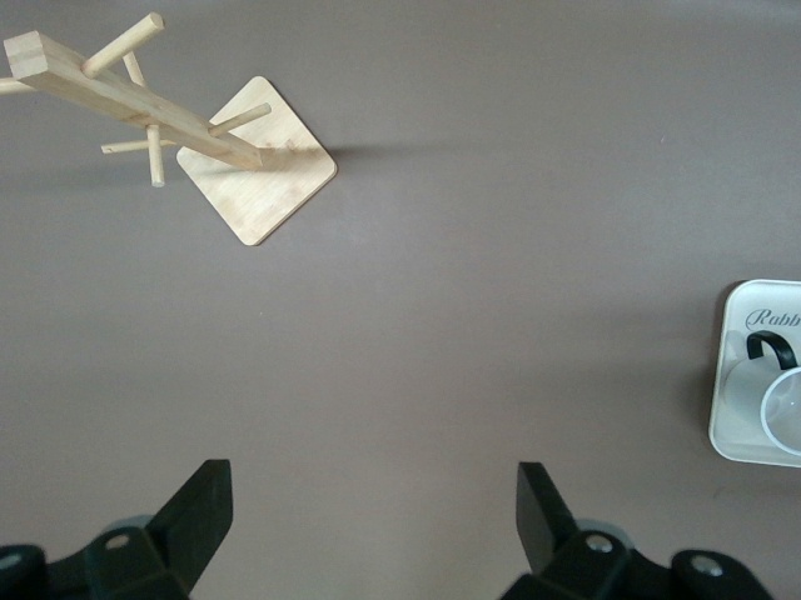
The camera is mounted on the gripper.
distance from fingertips to the wooden peg seen at (152, 25)	0.299 m
